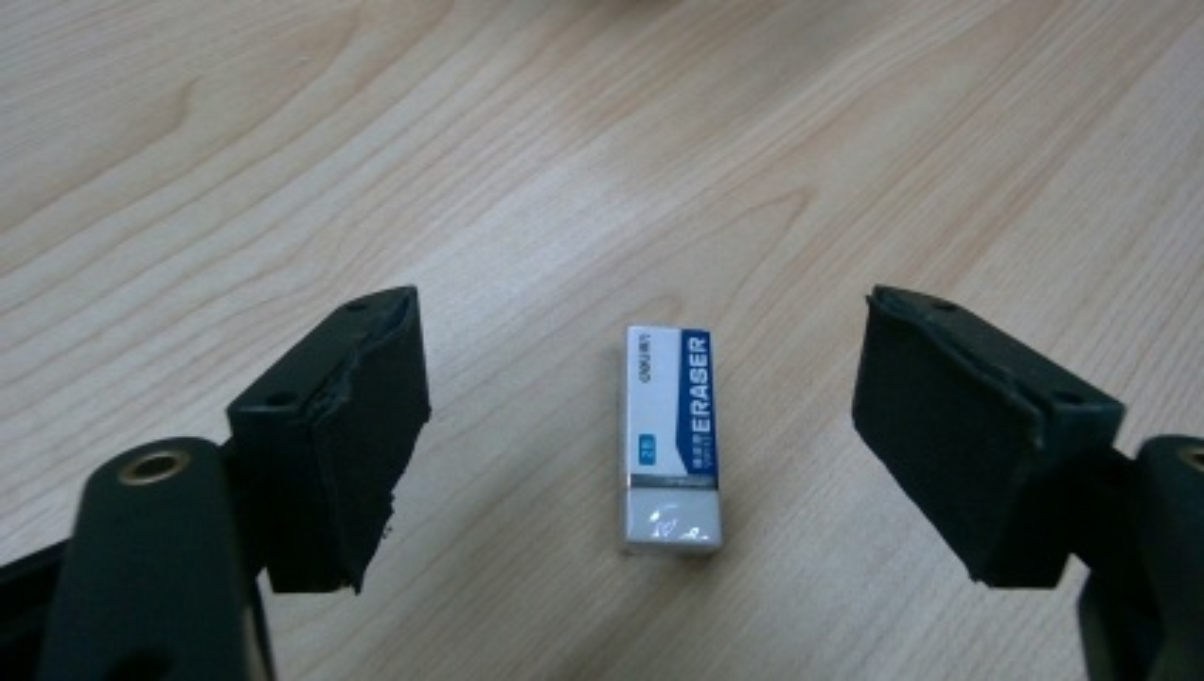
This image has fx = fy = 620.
Tell me how wide the white eraser is. Reply in plain English.

A grasp on the white eraser requires a jaw opening of about 0.7 inches.

How long is the white eraser in reality? Reply in plain English.

The physical length of the white eraser comes to roughly 1.7 inches.

How far into the scene is the white eraser, counting from the camera? Reply in plain English.

The picture puts the white eraser at a depth of 4.5 inches.

